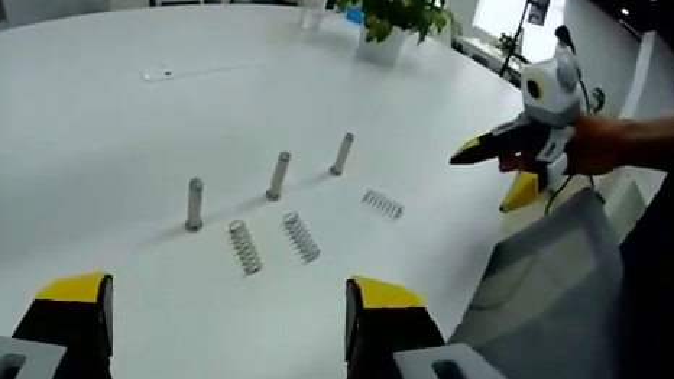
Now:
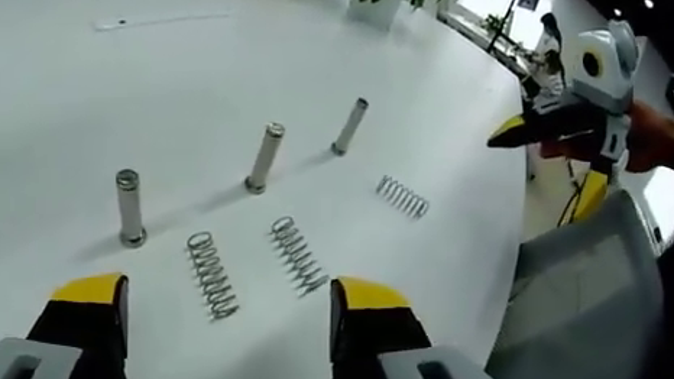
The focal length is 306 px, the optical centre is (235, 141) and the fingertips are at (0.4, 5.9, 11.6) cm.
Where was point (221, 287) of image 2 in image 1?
[251, 255]
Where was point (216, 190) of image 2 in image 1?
[246, 197]
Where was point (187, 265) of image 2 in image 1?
[228, 242]
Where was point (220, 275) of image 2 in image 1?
[250, 248]
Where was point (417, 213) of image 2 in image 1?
[396, 214]
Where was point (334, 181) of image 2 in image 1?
[332, 194]
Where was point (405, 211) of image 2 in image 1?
[386, 214]
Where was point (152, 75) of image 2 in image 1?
[195, 118]
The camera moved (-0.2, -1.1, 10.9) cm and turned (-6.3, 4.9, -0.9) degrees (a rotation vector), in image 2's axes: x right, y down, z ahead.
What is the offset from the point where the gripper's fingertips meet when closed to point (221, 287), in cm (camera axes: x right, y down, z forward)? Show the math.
In image 1: (251, 255)
Lens distortion: small
Without the rotation = (251, 255) rotated by (6.3, -4.9, 0.9) degrees = (223, 218)
Disparity in y = 218 − 287 = -69 px
Pixels from centre = 218 − 141 = 77 px
Depth = (focal length × move down − pixels from centre × move ahead) ÷ disparity = (306 × (-1.1) − 77 × 10.9) ÷ (-69) = (-336.6 − 839.3) ÷ (-69) = -1175.9 ÷ (-69) = 17.0 cm
Right of the camera ≈ -0.8 cm
Down from the camera ≈ 8.8 cm
From the fingertips = (right, down, depth) − fingertips = (-0.8, 8.8, 17.0) − (0.4, 5.9, 11.6) = (-1.2, 2.9, 5.4) cm
Would closing now pinch that exact spot? no
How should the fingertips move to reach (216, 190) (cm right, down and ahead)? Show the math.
In image 1: (246, 197)
Lens distortion: small
Without the rotation = (246, 197) rotated by (6.3, -4.9, 0.9) degrees = (219, 163)
Disparity in y = 163 − 190 = -27 px
Pixels from centre = 163 − 141 = 22 px
Depth = (focal length × move down − pixels from centre × move ahead) ÷ disparity = (306 × (-1.1) − 22 × 10.9) ÷ (-27) = (-336.6 − 239.8) ÷ (-27) = -576.4 ÷ (-27) = 21.3 cm
Right of the camera = (x − centre x) × depth ÷ focal length = (216 − 235) × 21.3 ÷ 306 = -1.3 cm
Down from the camera = (y − centre y) × depth ÷ focal length = (190 − 141) × 21.3 ÷ 306 = 3.4 cm
From the fingertips = (right, down, depth) − fingertips = (-1.3, 3.4, 21.3) − (0.4, 5.9, 11.6) = (-1.7, -2.5, 9.7) cm
Would closing now pinch that exact spot? no
